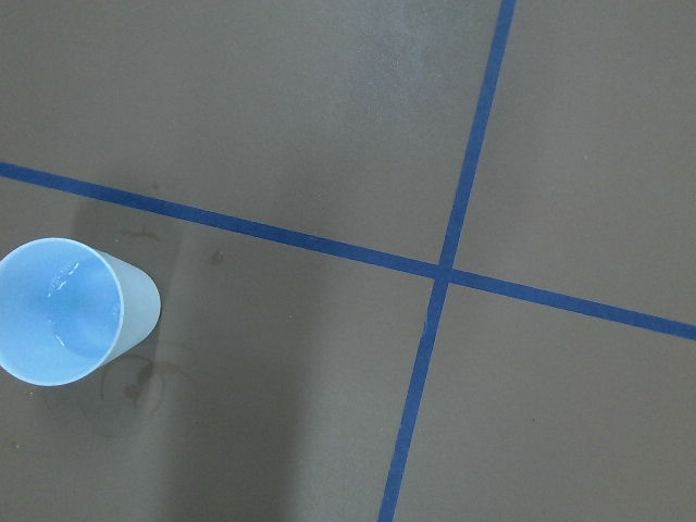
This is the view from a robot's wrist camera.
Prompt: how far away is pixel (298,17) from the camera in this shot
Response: 34.9 cm.

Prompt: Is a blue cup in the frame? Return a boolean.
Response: True

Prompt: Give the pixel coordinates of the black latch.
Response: Can't see any black latch.

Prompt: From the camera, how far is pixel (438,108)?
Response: 34.7 cm.

